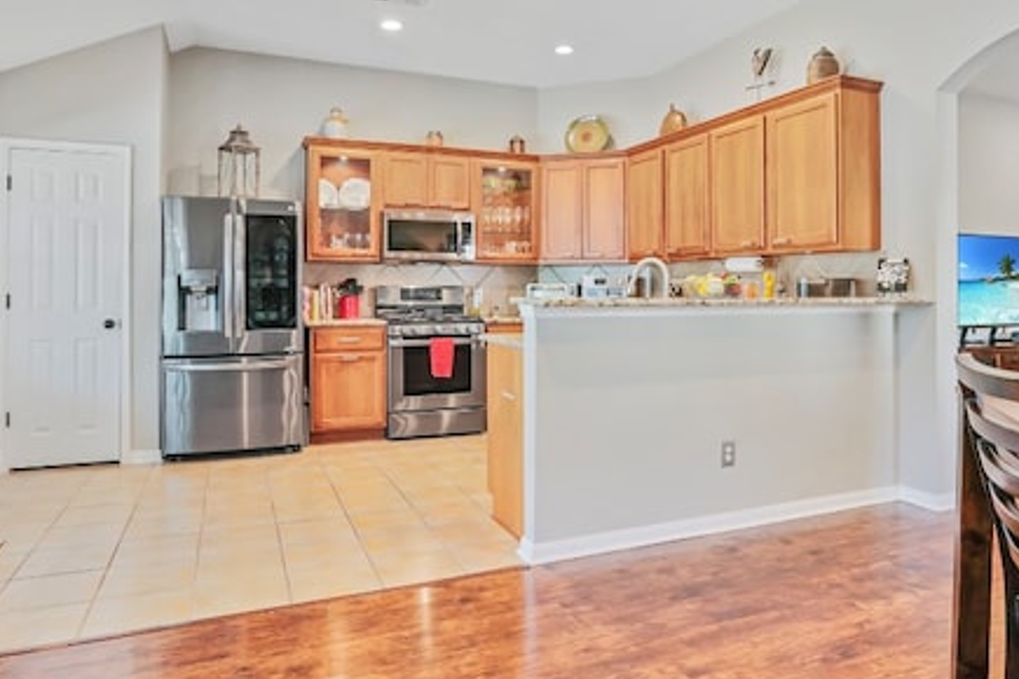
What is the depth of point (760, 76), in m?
5.246
